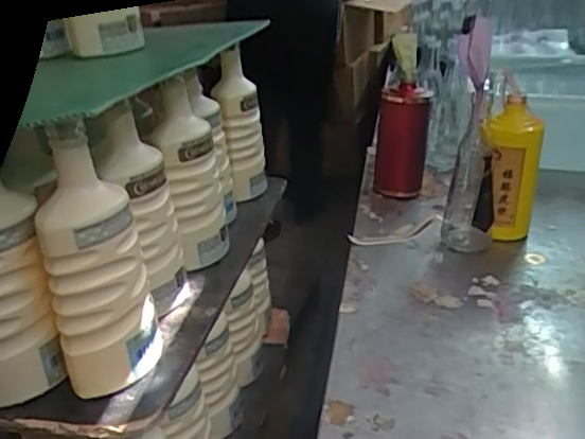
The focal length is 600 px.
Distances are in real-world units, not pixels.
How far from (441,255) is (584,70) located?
505 mm

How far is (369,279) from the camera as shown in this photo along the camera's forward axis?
746 millimetres

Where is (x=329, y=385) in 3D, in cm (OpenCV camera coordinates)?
(3.4, 15.6, 56.3)

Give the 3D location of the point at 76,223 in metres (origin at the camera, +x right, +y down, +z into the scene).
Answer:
(-0.170, 0.003, 0.472)

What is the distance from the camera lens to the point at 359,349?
0.63 metres

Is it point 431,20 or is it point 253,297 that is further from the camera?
point 431,20

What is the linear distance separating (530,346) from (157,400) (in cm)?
38.8

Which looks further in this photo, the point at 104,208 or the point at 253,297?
the point at 253,297

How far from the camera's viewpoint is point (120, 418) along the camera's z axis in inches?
20.34

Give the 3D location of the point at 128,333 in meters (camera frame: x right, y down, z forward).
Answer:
(-0.144, 0.100, 0.528)

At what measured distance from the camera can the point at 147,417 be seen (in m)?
0.52

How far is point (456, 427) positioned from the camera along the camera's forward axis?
0.53 metres

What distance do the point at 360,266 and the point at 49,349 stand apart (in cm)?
38.6

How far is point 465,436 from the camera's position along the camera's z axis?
1.702 feet

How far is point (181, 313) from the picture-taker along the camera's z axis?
2.165ft

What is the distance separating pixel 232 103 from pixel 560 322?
0.48 m

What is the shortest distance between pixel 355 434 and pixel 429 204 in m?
0.50

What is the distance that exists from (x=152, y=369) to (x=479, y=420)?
0.31m

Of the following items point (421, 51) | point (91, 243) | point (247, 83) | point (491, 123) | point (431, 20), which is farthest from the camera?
point (431, 20)

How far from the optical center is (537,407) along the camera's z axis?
55.3 centimetres

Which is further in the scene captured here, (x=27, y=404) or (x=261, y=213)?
(x=261, y=213)

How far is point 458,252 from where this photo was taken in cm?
81.5

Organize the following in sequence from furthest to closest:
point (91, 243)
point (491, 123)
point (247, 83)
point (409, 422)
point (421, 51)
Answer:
point (421, 51) > point (247, 83) > point (491, 123) > point (409, 422) > point (91, 243)
